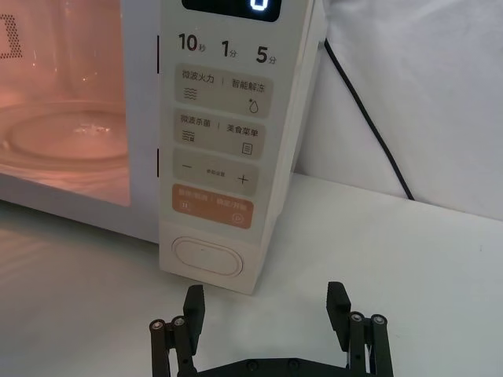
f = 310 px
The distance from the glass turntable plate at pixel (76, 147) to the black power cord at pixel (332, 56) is 13.9 inches.
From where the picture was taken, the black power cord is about 16.7 inches away.
